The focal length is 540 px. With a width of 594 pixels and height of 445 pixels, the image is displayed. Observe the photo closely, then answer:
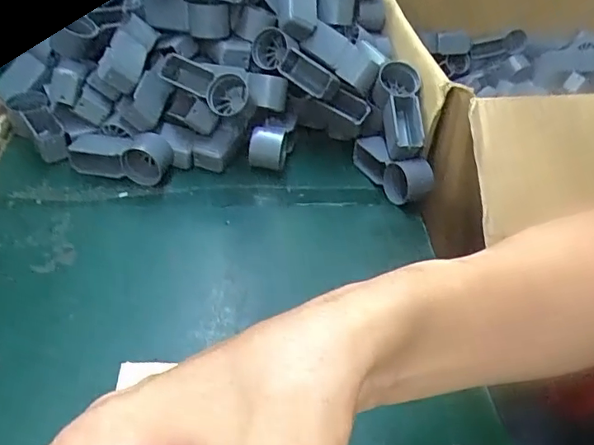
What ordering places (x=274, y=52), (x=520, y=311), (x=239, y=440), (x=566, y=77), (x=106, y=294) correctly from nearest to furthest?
1. (x=239, y=440)
2. (x=520, y=311)
3. (x=106, y=294)
4. (x=274, y=52)
5. (x=566, y=77)

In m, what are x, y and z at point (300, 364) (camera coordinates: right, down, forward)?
(0.001, 0.047, 0.176)

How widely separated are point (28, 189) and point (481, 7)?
72.4cm

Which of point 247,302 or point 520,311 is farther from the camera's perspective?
point 247,302

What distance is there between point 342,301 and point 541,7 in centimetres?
90.4

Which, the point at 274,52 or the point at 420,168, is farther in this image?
the point at 274,52

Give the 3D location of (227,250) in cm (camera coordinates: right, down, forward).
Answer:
(-5.8, 2.3, 44.6)

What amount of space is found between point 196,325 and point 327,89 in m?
0.258

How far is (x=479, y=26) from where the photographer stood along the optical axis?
89.9cm

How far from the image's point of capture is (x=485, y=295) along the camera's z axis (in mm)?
232

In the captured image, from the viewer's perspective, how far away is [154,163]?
0.506 metres

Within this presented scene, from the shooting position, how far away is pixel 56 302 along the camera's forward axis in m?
0.393

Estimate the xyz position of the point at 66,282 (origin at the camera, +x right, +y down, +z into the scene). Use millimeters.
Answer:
(-176, 46, 408)

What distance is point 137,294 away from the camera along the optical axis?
1.333ft

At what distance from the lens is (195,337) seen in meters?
0.379

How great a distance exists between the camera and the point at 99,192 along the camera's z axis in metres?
0.496

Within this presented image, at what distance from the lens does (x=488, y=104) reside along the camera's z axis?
1.436 ft

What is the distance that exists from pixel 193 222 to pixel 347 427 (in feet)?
1.057

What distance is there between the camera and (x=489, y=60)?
89.3cm

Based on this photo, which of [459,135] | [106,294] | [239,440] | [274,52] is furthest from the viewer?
[274,52]

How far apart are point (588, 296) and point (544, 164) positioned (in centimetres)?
20.4

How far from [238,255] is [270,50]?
0.242 m

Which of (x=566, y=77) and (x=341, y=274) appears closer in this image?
(x=341, y=274)
